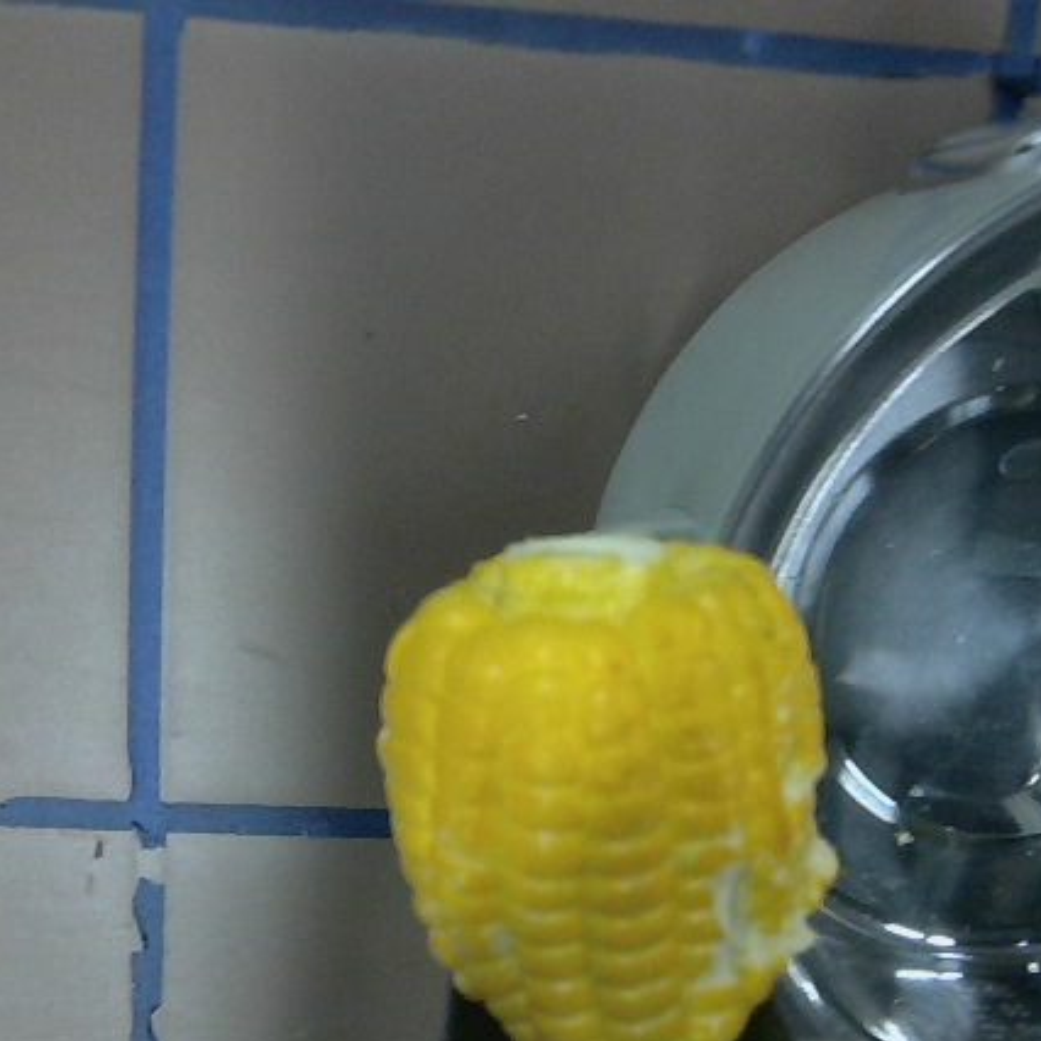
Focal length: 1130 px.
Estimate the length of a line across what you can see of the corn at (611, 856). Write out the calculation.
Real size: about 4.9 cm
Endpoints: (409, 877), (817, 836)
Size in the image = sqrt((817 - 409)^2 + (877 - 836)^2) = 410 px
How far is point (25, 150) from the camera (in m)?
0.32
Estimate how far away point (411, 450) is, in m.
0.35
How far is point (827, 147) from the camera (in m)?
0.34
